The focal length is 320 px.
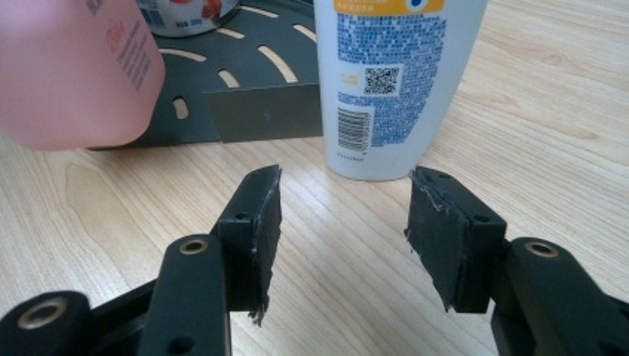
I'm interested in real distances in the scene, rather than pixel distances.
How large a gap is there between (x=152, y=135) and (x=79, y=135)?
2.62 inches

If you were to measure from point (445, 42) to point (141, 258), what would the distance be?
0.168 metres

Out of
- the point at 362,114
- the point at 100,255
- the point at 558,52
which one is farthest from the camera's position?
the point at 558,52

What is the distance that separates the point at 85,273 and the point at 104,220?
0.099 feet

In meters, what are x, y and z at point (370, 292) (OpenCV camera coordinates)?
(0.025, 0.052, 0.145)

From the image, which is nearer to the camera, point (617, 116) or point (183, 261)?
point (183, 261)

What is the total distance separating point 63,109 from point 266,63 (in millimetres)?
147

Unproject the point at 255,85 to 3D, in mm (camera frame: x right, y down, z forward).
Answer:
(-42, -67, 235)

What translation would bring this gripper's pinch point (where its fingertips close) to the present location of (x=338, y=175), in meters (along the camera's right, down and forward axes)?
(0.005, -0.007, 0.071)

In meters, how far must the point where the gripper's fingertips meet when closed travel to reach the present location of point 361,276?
0.056

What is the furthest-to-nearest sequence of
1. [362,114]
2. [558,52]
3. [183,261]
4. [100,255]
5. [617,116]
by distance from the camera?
[558,52], [617,116], [100,255], [362,114], [183,261]

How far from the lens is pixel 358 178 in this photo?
7.03 inches

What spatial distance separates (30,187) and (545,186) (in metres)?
0.298

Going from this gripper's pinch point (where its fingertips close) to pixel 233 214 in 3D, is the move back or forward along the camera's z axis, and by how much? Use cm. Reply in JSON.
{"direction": "back", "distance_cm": 3.9}

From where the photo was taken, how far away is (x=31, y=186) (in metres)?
0.197

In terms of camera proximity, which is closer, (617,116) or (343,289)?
(343,289)

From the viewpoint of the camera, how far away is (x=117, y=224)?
0.176 m

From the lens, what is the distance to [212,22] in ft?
0.909

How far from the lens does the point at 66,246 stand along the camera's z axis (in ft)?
0.558

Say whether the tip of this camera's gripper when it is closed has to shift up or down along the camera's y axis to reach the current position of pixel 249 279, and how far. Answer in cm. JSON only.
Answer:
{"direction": "down", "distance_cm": 1.7}

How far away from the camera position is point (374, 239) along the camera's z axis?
160 millimetres

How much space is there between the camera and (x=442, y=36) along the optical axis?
0.110 meters

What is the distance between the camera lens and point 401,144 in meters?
0.154

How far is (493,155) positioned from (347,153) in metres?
0.088

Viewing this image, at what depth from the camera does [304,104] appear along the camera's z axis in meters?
0.181

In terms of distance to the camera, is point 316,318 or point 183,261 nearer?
point 183,261

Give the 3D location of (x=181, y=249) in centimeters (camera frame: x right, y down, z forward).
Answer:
(-2.7, 1.5, 6.7)
